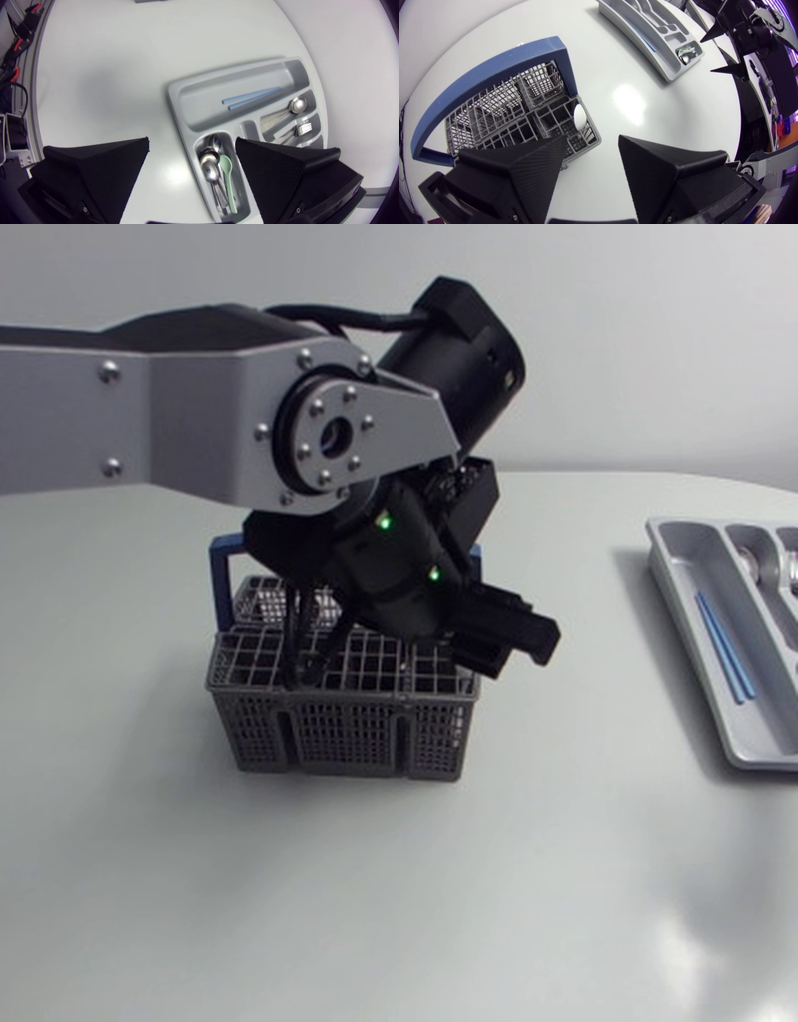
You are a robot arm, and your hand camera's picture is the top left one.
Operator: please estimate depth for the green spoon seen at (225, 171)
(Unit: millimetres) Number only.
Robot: 225
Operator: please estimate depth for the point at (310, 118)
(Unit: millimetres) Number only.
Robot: 293
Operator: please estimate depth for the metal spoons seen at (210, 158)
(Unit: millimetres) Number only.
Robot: 214
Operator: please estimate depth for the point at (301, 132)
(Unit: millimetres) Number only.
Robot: 298
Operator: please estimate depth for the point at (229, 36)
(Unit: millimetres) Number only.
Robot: 302
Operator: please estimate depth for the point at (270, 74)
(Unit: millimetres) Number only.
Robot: 311
